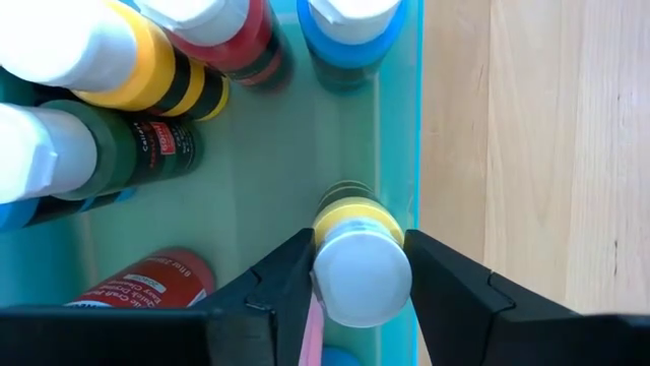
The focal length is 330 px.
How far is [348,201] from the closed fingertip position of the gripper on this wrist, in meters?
0.015

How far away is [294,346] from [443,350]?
3.6 centimetres

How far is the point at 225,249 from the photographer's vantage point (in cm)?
18.7

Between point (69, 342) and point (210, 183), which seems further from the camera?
point (210, 183)

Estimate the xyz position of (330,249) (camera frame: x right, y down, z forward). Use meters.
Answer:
(0.001, 0.017, 0.086)

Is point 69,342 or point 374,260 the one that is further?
point 374,260

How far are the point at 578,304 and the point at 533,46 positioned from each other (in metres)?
0.149

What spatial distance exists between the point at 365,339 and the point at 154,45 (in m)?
0.180

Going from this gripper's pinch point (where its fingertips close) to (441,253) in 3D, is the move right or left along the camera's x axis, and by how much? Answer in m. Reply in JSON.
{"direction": "right", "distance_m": 0.019}

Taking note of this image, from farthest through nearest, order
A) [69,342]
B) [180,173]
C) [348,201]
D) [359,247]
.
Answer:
1. [180,173]
2. [348,201]
3. [359,247]
4. [69,342]

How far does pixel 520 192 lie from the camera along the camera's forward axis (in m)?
0.181

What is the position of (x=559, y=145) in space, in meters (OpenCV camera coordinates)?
(0.125, -0.022, 0.177)

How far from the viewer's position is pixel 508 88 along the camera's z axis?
0.172m

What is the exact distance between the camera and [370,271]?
0.086 m

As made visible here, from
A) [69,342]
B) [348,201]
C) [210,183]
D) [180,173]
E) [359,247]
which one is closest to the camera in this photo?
[69,342]

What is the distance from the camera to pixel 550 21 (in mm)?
167

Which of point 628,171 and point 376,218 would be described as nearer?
point 376,218

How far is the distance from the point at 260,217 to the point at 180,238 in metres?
0.048

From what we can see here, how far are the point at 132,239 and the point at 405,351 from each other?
0.565 ft

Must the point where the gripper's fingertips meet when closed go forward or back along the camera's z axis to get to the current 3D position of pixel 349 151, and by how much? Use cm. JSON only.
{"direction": "forward", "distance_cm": 6.9}

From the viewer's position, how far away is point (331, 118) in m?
0.176

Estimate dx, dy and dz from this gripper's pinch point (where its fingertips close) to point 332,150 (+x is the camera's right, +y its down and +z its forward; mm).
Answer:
(-8, -38, 69)

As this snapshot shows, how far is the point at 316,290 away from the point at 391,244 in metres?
0.024

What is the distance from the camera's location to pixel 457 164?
0.179 m

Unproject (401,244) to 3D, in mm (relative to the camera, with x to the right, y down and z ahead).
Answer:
(23, 18, 103)

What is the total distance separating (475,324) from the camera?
6.4 cm

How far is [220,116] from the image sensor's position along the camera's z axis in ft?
0.577
